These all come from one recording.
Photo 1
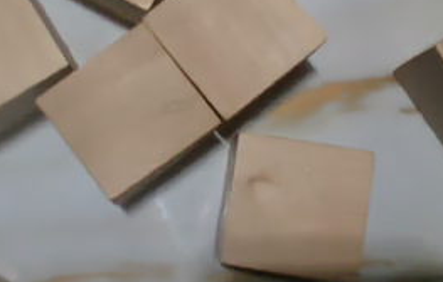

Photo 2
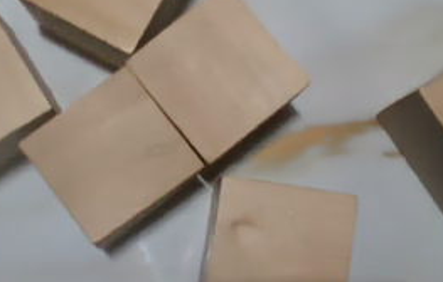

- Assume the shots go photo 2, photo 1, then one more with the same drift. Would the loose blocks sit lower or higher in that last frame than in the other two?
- higher
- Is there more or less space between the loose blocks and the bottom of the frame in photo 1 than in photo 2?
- more
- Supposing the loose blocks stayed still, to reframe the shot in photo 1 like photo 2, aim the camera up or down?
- up
